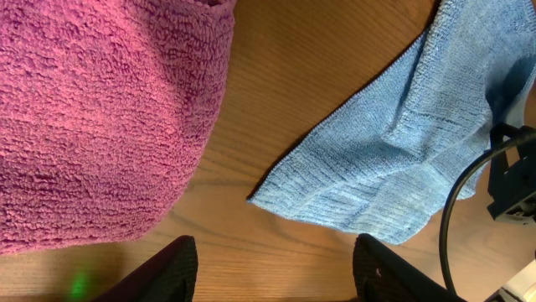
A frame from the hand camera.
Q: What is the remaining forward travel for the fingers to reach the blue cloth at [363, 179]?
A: 0.183 metres ahead.
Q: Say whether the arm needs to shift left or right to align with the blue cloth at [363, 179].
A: Should be right.
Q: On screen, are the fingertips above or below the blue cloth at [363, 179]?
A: The fingertips appear below the blue cloth at [363, 179] in the picture.
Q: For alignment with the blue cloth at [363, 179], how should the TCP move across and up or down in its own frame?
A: The gripper should go 0.103 metres right and 0.086 metres down.
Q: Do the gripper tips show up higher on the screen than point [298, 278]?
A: Yes.
